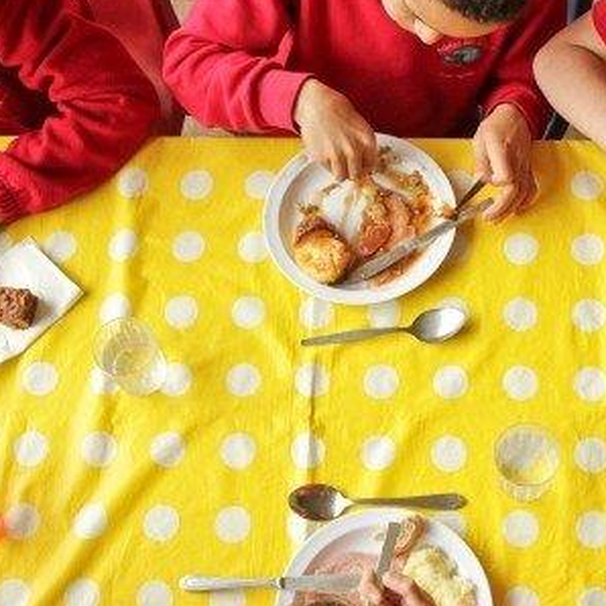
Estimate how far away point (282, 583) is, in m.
1.30
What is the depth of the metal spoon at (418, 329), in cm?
145.1
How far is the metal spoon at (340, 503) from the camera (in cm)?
135.7
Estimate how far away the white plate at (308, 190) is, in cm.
154.3
